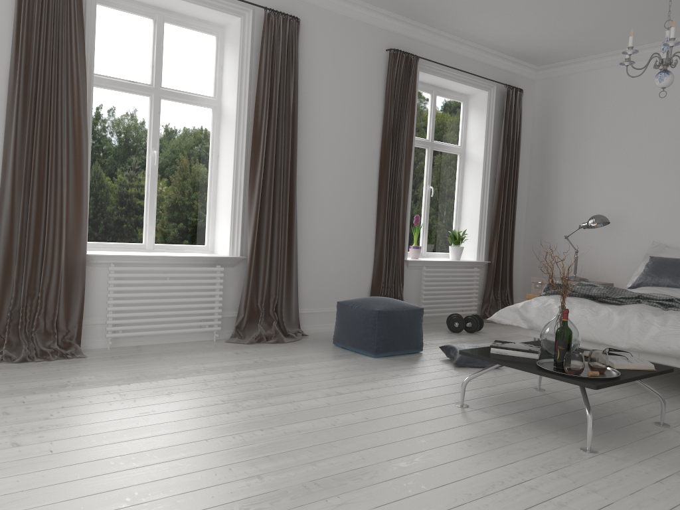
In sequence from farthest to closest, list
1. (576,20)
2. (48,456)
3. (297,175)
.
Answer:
(576,20) > (297,175) > (48,456)

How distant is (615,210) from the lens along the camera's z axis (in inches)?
250

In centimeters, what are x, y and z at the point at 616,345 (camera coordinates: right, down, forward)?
(185, 61, 393)

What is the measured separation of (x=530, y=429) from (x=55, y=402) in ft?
7.86

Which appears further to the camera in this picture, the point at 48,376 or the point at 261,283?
the point at 261,283

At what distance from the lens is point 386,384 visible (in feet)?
12.1

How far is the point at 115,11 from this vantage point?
14.7 feet

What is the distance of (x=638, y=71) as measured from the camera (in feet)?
20.3

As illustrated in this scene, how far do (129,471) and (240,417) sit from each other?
2.48 ft

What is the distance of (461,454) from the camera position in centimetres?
258

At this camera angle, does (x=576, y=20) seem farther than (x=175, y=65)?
Yes

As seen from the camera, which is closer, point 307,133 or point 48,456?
point 48,456

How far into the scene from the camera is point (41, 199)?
12.5 ft

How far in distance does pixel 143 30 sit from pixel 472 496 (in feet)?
13.6

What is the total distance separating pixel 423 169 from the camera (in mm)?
6612

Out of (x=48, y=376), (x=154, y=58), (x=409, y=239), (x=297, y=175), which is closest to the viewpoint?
(x=48, y=376)

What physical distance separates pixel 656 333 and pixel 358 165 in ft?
9.59

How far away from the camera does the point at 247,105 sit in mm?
4806

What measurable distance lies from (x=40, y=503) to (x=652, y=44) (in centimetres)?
653

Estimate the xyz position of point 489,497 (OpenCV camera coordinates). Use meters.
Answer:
(0.55, 0.89, 2.17)

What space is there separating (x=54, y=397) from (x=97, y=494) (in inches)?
47.8

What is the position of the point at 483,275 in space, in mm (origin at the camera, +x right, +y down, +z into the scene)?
(1669, 235, 6838)

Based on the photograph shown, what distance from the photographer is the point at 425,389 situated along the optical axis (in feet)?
11.9
